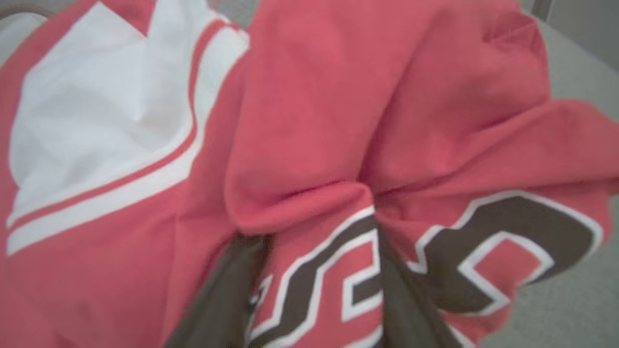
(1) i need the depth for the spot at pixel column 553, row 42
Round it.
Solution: 18 centimetres
